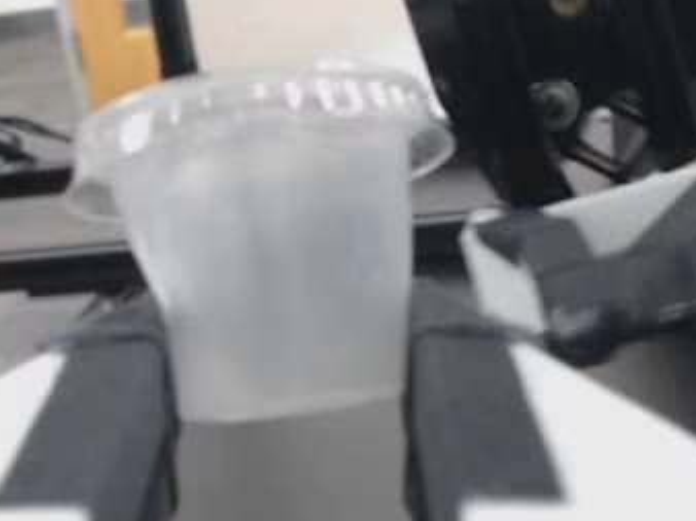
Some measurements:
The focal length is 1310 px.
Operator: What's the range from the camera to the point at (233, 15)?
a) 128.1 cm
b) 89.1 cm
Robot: b) 89.1 cm
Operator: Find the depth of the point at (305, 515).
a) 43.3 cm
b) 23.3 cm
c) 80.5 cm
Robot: a) 43.3 cm
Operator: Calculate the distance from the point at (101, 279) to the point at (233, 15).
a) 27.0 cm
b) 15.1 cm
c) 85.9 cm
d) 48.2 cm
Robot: a) 27.0 cm
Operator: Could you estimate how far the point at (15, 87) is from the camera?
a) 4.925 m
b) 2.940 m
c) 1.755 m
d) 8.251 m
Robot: a) 4.925 m
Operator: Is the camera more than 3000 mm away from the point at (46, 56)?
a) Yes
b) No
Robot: a) Yes
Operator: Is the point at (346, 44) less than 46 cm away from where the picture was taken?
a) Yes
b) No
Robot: b) No
